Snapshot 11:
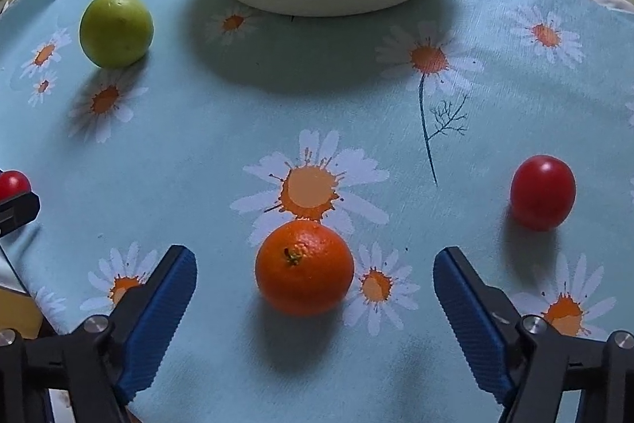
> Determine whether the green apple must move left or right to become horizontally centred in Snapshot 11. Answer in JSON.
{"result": "right"}
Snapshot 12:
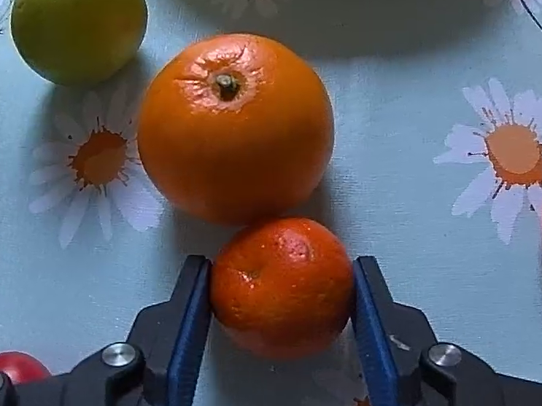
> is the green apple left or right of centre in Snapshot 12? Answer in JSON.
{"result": "left"}
